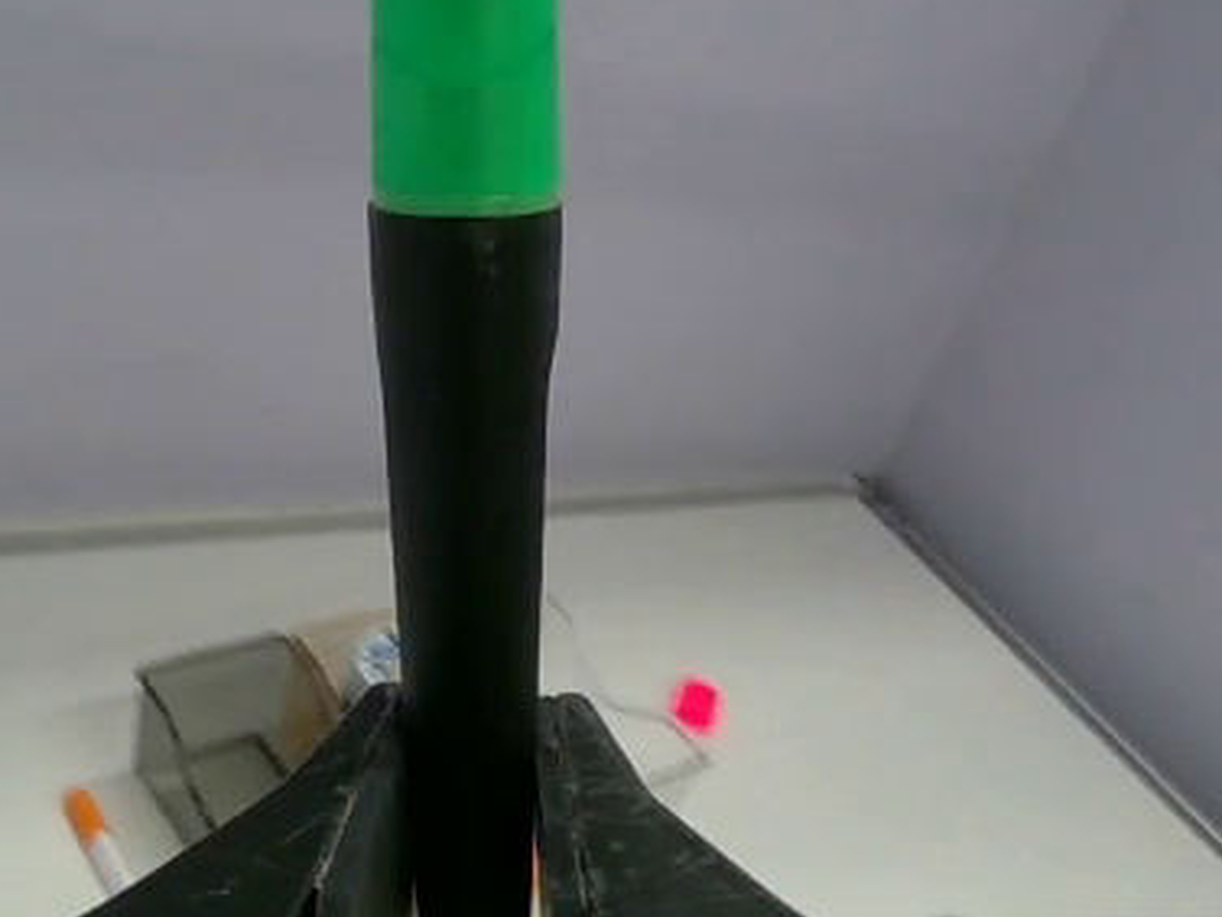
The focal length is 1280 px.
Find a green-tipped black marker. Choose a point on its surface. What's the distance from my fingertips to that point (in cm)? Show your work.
Where the fingertips would meet: pixel (479, 714), depth ≈ 14.9 cm
Green-tipped black marker: pixel (466, 216), depth ≈ 10.0 cm
Forward = object depth − fingertip depth = 10.0 − 14.9 = -4.9 cm
Right of the fingertips ≈ 0.1 cm
Down from the fingertips ≈ -4.5 cm
Total distance = √(forward² + right² + down²) = √((-4.9)² + 0.1² + (-4.5)²) = 6.7 cm
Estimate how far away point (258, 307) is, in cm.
73.3
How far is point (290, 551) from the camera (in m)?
0.795
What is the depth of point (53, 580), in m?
0.714
